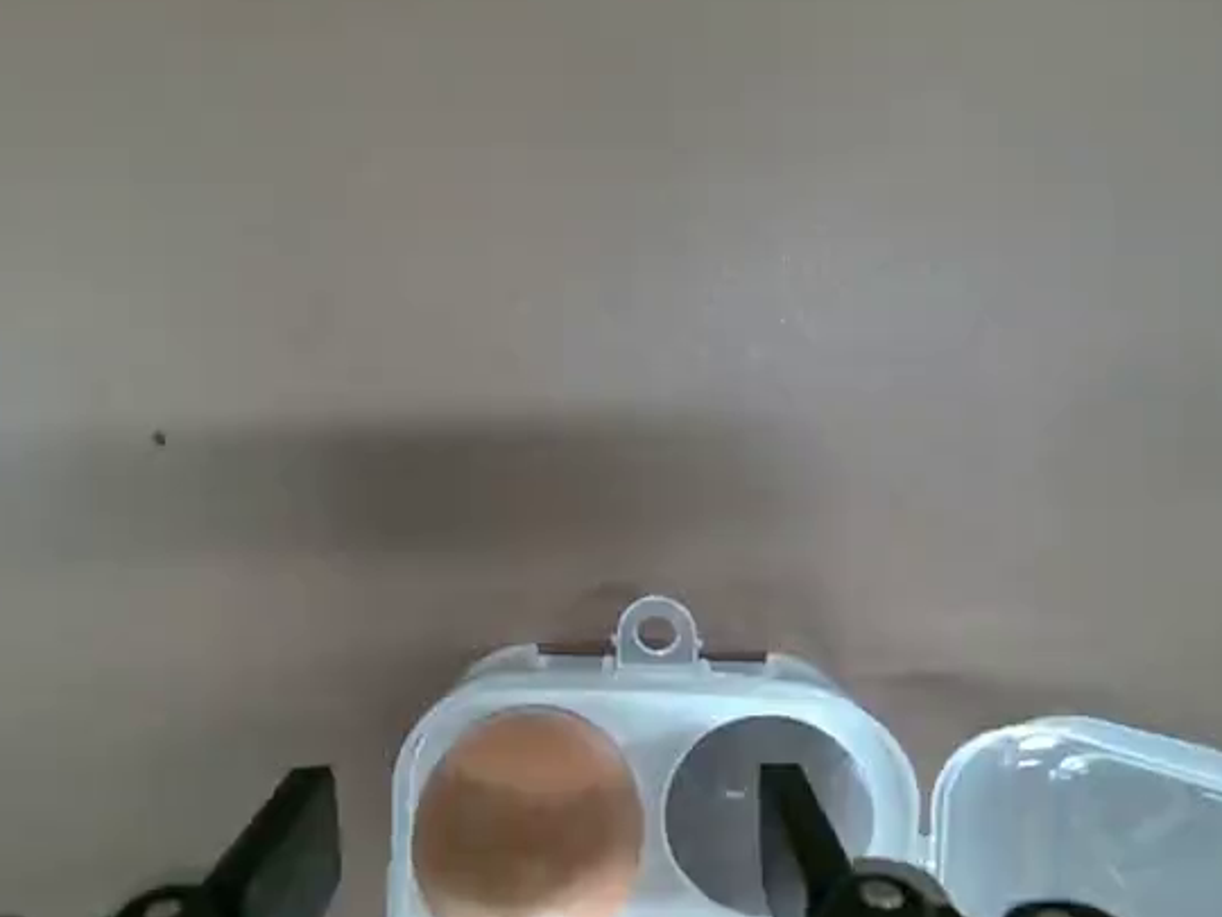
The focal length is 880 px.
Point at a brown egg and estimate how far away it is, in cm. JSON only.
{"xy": [535, 804], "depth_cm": 15.6}
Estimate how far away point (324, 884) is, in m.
0.14
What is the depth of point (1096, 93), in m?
0.19
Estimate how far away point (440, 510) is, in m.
0.20
